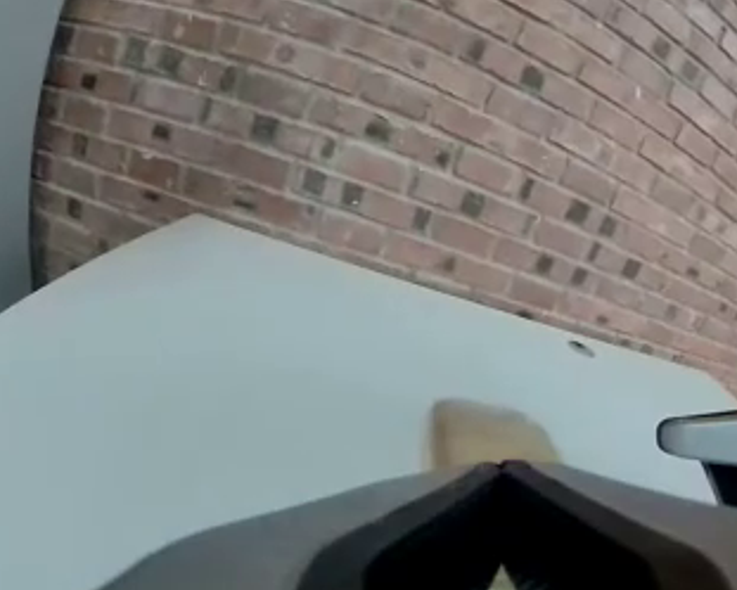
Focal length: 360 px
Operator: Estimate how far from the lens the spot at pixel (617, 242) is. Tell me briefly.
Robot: The depth of the spot at pixel (617, 242) is 0.579m.
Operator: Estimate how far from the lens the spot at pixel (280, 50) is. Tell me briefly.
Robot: The depth of the spot at pixel (280, 50) is 0.526m.
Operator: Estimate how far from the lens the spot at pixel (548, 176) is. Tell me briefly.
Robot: The depth of the spot at pixel (548, 176) is 0.548m.
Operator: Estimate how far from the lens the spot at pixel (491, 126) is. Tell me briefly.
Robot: The depth of the spot at pixel (491, 126) is 0.529m.
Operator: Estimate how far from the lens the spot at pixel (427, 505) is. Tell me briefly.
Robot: The depth of the spot at pixel (427, 505) is 0.079m.
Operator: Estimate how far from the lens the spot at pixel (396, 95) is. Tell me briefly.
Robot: The depth of the spot at pixel (396, 95) is 0.532m.
